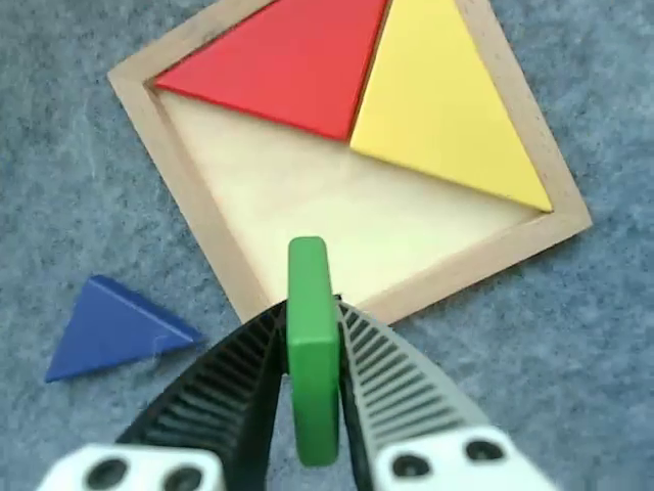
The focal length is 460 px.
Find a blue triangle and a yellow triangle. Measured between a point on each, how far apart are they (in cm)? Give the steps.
Blue triangle: at (113, 326), depth: about 17.2 cm
Yellow triangle: at (439, 114), depth: about 14.8 cm
Gap in the image plane: about 13.6 cm
Depth gap = 17.2 - 14.8 = 2.4 cm
Straight-line distance = sqrt(gap in the image plane^2 + depth gap^2) = sqrt(13.6^2 + 2.4^2) = 13.8 cm
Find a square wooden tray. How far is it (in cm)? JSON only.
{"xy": [195, 210], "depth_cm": 16.4}
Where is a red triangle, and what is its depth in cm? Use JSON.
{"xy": [281, 61], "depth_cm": 15.2}
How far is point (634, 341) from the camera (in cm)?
15.9
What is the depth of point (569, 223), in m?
0.15
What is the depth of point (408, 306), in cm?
15.9
